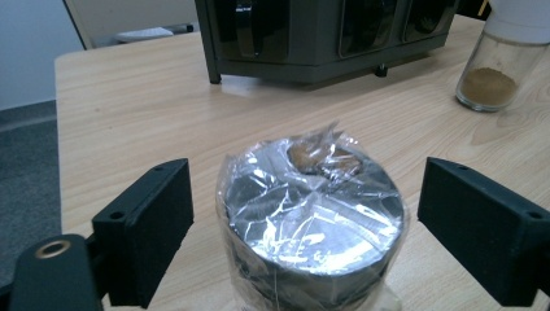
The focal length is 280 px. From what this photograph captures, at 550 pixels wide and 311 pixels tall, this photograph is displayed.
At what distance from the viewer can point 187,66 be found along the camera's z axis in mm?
411

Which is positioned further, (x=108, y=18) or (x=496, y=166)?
(x=108, y=18)

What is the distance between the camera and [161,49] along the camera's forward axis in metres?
0.462

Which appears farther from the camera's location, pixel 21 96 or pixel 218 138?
pixel 21 96

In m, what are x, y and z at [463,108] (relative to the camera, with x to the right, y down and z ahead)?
(0.228, -0.058, 0.338)

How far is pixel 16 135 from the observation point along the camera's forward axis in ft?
4.339

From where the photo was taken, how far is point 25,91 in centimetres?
133.8

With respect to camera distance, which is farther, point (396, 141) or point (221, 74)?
point (221, 74)

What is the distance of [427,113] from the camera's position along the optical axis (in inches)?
12.85

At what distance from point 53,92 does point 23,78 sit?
0.401ft

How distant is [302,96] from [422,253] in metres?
0.224

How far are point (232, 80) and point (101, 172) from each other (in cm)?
20.5

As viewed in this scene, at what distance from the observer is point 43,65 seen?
131.6cm

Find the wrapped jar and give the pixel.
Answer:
(311, 213)

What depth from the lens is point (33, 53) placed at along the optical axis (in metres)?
1.273

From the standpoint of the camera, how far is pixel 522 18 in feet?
0.930

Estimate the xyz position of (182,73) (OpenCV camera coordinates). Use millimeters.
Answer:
(-130, -116, 394)

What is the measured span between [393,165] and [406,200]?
1.65 inches
